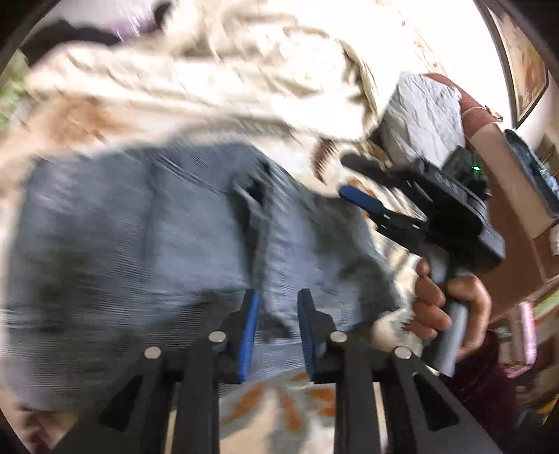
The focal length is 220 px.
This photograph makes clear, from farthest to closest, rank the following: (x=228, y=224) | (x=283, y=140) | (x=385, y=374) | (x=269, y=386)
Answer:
(x=283, y=140) > (x=228, y=224) > (x=269, y=386) > (x=385, y=374)

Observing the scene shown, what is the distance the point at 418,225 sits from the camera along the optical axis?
0.192 metres

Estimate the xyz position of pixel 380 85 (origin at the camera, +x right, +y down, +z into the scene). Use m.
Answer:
(0.286, -0.424, 0.424)

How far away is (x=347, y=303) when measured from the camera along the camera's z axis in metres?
0.213

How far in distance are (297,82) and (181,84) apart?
0.837 ft

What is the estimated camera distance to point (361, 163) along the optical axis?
173 millimetres

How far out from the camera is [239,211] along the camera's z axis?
7.77 inches

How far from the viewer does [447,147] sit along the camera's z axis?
494 millimetres

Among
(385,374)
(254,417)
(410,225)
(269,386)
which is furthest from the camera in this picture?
(410,225)

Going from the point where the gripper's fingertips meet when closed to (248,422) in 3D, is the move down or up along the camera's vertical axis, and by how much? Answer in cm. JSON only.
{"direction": "down", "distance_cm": 10.4}

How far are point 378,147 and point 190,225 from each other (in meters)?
0.599

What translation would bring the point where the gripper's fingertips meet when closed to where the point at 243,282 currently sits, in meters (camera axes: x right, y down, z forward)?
(-0.026, -0.001, 0.035)

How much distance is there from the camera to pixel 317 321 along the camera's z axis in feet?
0.298

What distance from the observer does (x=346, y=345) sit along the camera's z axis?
0.072m

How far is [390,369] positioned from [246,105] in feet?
1.263

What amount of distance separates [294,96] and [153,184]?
0.394 meters

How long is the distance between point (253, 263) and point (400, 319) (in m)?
0.254

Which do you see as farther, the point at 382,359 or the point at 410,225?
the point at 410,225

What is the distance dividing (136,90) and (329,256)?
375 mm

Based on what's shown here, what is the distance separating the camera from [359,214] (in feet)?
1.004

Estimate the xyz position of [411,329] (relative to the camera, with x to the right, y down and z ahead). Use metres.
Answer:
(0.125, 0.082, 0.157)

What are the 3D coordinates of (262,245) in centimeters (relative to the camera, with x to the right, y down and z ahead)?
(-1.2, 0.5, 18.6)

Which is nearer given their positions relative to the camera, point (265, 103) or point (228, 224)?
point (228, 224)

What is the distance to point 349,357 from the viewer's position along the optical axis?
0.215 ft

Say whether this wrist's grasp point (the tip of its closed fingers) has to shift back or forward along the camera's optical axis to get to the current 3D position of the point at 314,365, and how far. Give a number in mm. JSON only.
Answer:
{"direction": "back", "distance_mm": 62}

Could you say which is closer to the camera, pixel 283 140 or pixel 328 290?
pixel 328 290

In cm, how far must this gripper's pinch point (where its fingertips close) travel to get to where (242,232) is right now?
7.8
